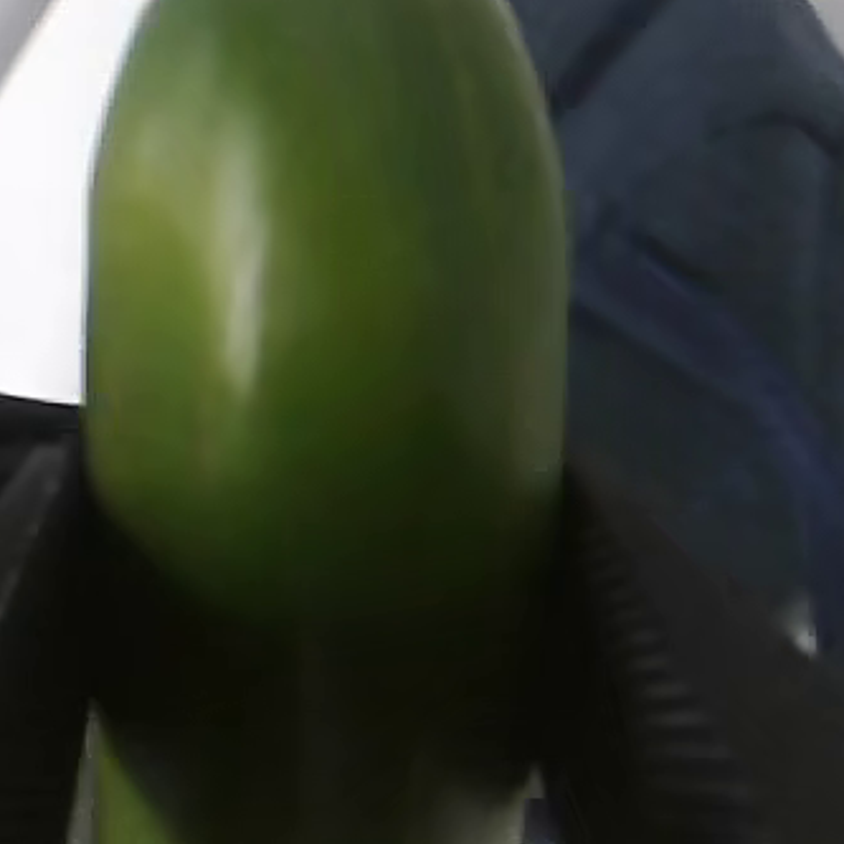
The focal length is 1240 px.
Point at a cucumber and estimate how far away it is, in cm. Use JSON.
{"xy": [330, 254], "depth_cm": 8.3}
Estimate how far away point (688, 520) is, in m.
0.29
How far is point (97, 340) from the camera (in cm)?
9.7
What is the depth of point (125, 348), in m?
0.09
